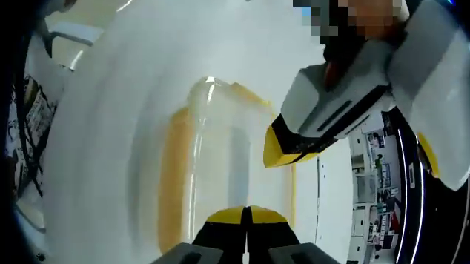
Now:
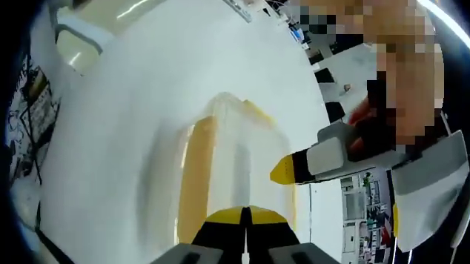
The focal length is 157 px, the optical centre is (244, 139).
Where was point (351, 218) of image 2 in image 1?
[362, 201]
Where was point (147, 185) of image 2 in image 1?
[136, 184]
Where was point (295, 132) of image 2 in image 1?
hidden
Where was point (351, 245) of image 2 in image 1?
[361, 229]
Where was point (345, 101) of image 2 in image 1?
hidden
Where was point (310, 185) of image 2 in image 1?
[318, 170]
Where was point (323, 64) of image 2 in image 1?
hidden
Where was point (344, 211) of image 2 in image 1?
[354, 194]
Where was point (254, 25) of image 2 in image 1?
[254, 4]
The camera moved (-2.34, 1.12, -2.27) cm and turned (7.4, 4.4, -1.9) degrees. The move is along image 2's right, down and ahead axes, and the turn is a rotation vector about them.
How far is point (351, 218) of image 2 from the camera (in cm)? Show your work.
Match in image 1: (362, 201)
Lens distortion: too large to triangulate
Depth by eye ~ 150.5 cm
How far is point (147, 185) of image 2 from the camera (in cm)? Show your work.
Match in image 1: (136, 184)
Lens distortion: too large to triangulate
Depth by eye ~ 14.0 cm
